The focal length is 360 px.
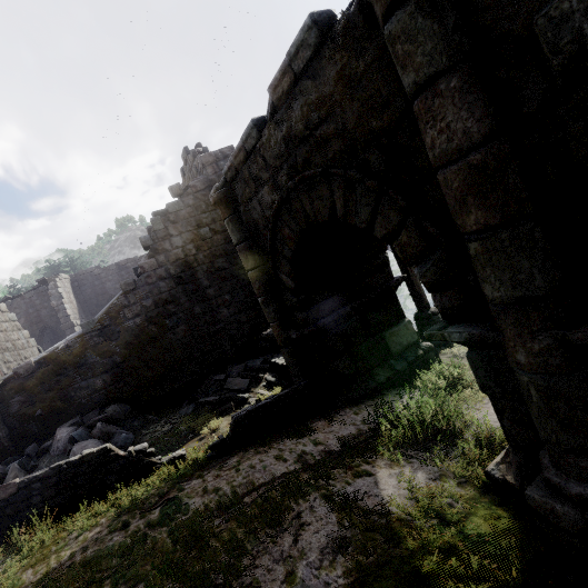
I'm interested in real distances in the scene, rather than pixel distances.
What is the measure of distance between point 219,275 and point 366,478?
358 inches

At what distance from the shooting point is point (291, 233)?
246 inches

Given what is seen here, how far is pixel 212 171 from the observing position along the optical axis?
483 inches

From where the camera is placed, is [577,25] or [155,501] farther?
[155,501]

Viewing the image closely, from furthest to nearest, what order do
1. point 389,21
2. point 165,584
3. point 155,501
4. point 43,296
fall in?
point 43,296 → point 155,501 → point 165,584 → point 389,21

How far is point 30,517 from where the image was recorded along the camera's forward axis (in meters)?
5.60

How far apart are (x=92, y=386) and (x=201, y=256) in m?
5.36

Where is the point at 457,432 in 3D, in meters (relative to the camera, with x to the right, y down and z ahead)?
(2.45, 2.07, 5.44)

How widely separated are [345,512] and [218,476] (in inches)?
97.3

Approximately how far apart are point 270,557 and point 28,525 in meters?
4.89

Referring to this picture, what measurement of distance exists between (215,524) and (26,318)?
29707 mm

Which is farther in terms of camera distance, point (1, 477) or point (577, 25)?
point (1, 477)

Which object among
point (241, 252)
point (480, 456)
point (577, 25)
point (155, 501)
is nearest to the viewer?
point (577, 25)

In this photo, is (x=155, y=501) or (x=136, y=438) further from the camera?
(x=136, y=438)

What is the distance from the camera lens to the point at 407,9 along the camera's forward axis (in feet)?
8.89

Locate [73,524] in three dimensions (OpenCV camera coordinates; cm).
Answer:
(-334, 348, 541)

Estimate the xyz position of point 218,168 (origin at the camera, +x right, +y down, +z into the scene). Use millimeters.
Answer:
(-2663, -4440, 12350)

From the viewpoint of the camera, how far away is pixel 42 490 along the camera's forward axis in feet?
20.1

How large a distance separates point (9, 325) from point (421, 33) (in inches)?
683

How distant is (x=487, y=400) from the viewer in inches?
252

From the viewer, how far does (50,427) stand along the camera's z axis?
10.5 meters

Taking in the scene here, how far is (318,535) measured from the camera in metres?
3.97

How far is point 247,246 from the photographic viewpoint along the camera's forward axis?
776 centimetres
